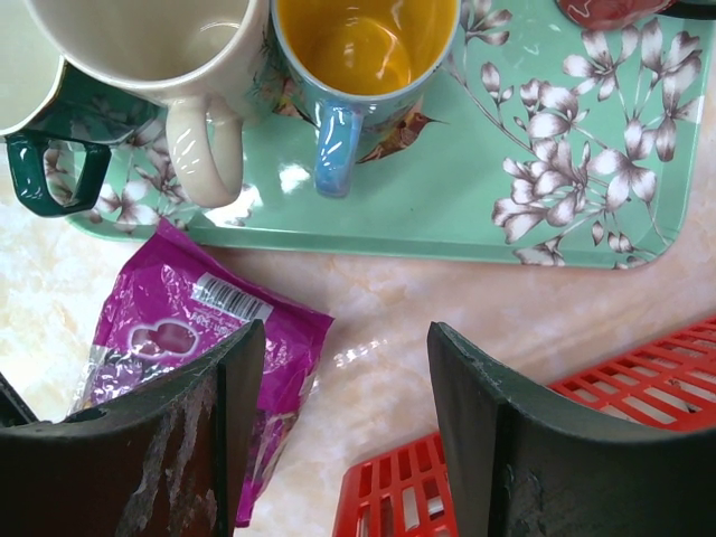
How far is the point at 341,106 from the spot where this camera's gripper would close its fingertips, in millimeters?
111

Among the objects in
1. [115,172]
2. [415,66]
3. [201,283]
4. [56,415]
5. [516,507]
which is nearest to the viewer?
[516,507]

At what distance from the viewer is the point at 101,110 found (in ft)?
0.763

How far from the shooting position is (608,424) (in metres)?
0.068

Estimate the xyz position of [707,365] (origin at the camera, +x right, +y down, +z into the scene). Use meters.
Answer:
(0.220, 0.058, 0.272)

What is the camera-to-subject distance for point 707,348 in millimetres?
292

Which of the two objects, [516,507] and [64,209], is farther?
[64,209]

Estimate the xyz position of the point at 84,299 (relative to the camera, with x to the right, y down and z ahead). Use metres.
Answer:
(-0.200, 0.020, 0.318)

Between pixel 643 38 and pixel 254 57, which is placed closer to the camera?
pixel 254 57

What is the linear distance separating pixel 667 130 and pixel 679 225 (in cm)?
7.1

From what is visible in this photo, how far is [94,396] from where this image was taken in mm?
264

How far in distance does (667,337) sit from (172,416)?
1.221ft

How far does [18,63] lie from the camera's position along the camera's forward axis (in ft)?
0.663

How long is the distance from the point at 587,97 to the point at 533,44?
56mm

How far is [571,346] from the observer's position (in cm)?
34.1

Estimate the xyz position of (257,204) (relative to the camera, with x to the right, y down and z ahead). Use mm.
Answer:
(-71, -48, 312)

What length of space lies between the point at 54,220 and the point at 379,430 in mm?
286

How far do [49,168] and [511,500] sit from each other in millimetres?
333

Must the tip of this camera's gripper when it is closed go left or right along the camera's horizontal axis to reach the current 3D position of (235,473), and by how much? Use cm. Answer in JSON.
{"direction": "left", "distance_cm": 2.7}

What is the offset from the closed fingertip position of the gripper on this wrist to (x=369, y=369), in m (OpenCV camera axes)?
(0.013, 0.054, 0.187)

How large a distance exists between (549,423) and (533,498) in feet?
0.037

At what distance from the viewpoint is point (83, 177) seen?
0.837ft

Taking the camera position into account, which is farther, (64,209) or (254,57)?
(64,209)

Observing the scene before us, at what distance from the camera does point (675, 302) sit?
1.119 feet

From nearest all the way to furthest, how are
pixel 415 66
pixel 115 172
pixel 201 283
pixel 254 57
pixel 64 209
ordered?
pixel 254 57, pixel 64 209, pixel 201 283, pixel 415 66, pixel 115 172

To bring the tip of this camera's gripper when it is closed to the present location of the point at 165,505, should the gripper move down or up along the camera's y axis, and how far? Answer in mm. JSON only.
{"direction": "down", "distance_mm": 18}

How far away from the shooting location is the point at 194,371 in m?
0.098
